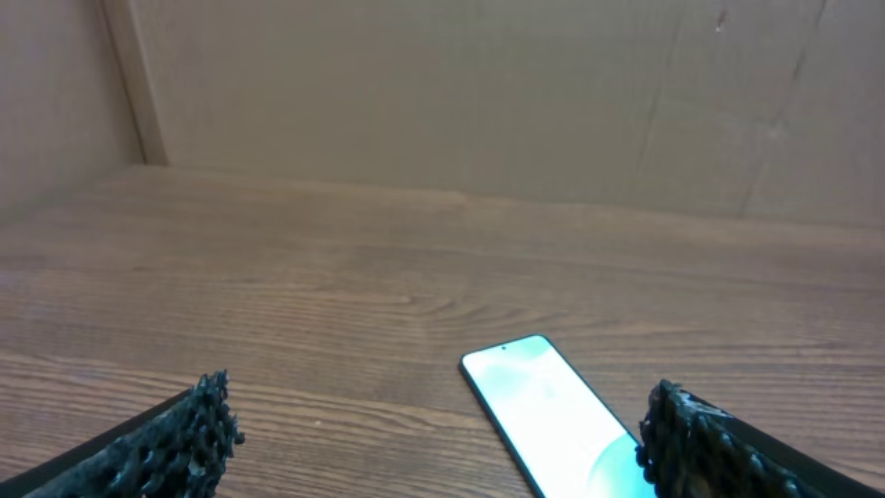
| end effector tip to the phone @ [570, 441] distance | 21.5 centimeters. |
